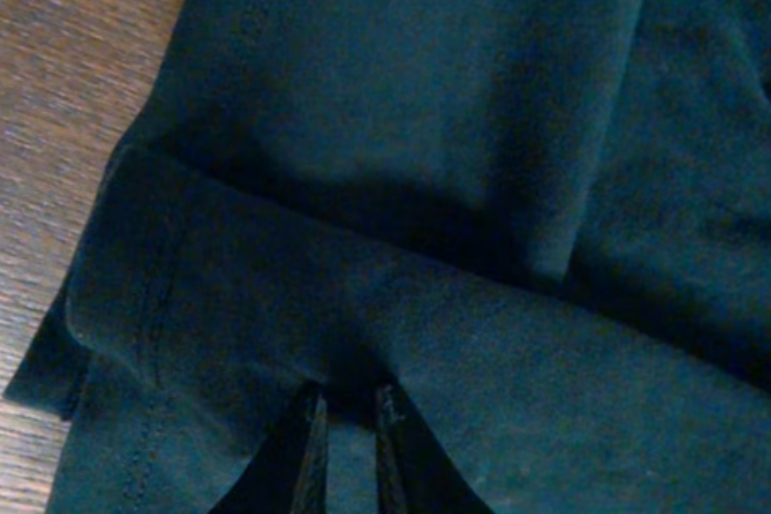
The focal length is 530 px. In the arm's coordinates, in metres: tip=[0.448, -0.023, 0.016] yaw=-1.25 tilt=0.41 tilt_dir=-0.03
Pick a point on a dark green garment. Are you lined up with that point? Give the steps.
Dark green garment: at (489, 179)
Spot straight below the gripper: (350, 409)
Gap right in the image ≈ 0.032 m
Gap up in the image ≈ 0.042 m
Image right, in the arm's axes = (cos(yaw), sin(yaw)) = (cos(-1.25), sin(-1.25)) = (0.315, -0.949)
Image up, in the arm's axes = (-sin(yaw), cos(yaw)) = (0.949, 0.315)
Move = gap right × image right + gap up × image up = 0.032 × (0.315, -0.949) + 0.042 × (0.949, 0.315) = (0.050, -0.017) m
Target = tip + move = (0.448, -0.023) + (0.050, -0.017) = (0.498, -0.040) m
Length of the move = √(0.050² + (-0.017)²) = 0.053 m
Lined up (within 0.02 m)? 0.053 ≥ 0.02, so no
